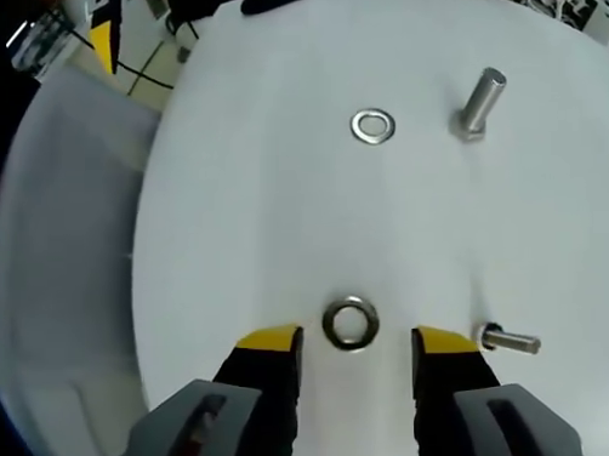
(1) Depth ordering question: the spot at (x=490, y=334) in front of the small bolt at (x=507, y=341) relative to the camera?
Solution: No
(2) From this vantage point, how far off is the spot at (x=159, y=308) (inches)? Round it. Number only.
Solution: 7
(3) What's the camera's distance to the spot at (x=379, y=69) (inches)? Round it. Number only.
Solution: 8
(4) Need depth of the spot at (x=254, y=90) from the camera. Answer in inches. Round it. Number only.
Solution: 9
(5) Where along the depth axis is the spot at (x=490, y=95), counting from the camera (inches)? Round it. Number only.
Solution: 5
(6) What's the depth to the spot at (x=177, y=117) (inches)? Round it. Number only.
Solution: 9
